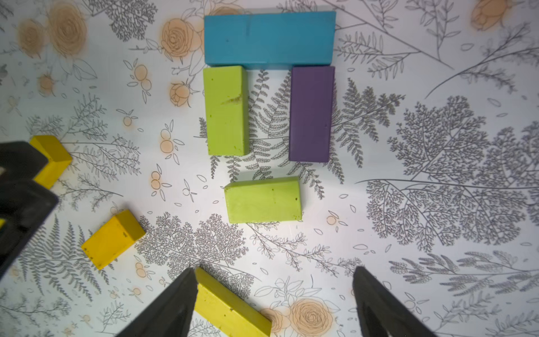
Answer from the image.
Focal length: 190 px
Q1. The short lime green wooden block at <264, 201> less wide than 6.1 cm? Write 1 for yes and 0 for no.
A1. 1

Q2. How long do you think the short lime green wooden block at <264, 201> is? Answer in a sentence.
A2. I'd guess 6 cm.

Q3. So how far is the floral counter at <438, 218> from the long teal block at <270, 39>? Answer in a sentence.
A3. They're about 17 cm apart.

Q4. What's the spatial distance between the short lime green wooden block at <264, 201> and the long lime green block at <226, 112>? Tell me briefly.
A4. roughly 7 cm

Q5. Camera distance of the floral counter? Tell me briefly.
A5. Roughly 14 cm from the viewpoint.

